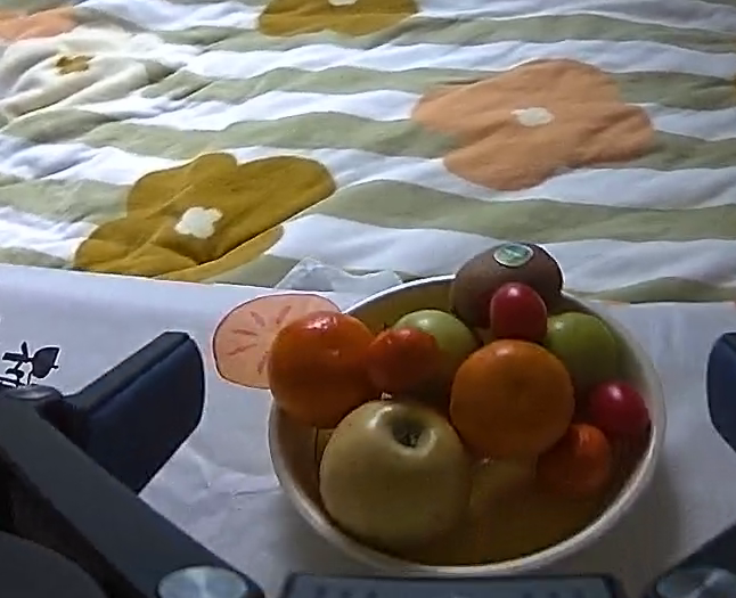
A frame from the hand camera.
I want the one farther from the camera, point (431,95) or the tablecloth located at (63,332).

point (431,95)

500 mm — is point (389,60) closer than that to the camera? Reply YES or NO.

NO.

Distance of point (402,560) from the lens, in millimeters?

386

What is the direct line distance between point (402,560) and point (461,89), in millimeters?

800

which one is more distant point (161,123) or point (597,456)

point (161,123)

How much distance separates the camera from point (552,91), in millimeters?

1041

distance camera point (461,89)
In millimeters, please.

1074

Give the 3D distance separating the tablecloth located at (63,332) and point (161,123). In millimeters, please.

632

